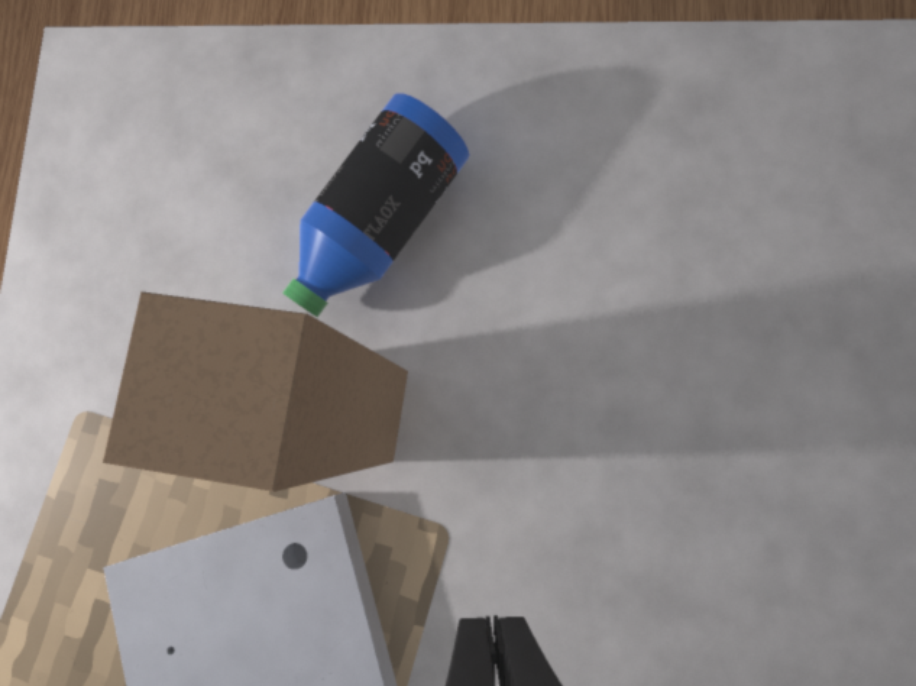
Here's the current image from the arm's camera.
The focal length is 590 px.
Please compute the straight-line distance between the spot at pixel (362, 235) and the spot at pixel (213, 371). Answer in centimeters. 18.9
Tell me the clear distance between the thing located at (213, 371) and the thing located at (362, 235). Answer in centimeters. 2.6
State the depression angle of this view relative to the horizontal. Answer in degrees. 80
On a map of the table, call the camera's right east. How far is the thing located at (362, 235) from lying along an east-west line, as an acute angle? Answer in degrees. 54
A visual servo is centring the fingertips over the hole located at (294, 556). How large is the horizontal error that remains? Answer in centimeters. 14.9
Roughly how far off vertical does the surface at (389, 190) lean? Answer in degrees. 62
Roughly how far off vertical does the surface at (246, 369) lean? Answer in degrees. 90
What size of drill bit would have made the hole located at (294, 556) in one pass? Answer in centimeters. 1.8
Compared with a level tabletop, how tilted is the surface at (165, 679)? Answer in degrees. 0
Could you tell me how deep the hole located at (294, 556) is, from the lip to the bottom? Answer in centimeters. 2.1
